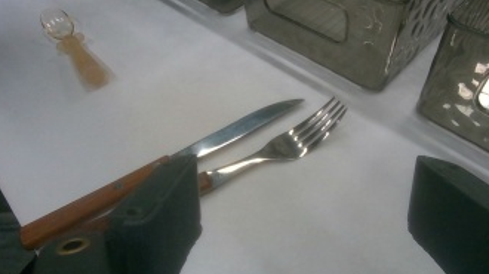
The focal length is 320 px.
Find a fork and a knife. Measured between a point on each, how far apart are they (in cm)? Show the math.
Fork: at (289, 147), depth ≈ 22.7 cm
Knife: at (85, 208), depth ≈ 20.1 cm
Offset across the image ≈ 13.5 cm
Depth offset = 22.7 − 20.1 = 2.6 cm
Distance = √(offset across the image² + depth offset²) = √(13.5² + 2.6²) = 13.7 cm
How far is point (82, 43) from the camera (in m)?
0.318
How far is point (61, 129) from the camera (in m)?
0.254
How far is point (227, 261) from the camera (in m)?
0.185
